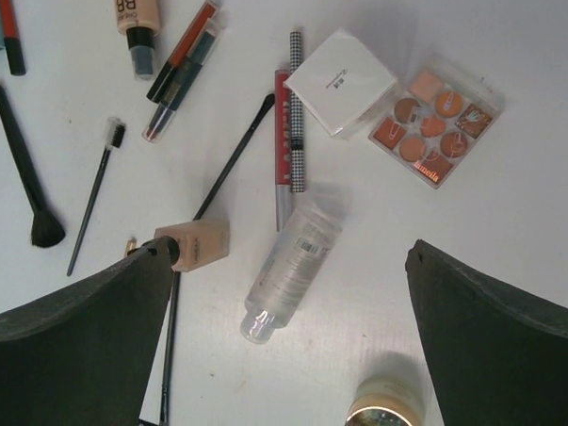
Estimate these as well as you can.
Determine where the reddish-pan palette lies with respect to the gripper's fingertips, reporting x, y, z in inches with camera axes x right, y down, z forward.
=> (4.2, -3.0, 5.6)
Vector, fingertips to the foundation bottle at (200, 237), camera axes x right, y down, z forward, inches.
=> (-2.8, 0.5, 6.6)
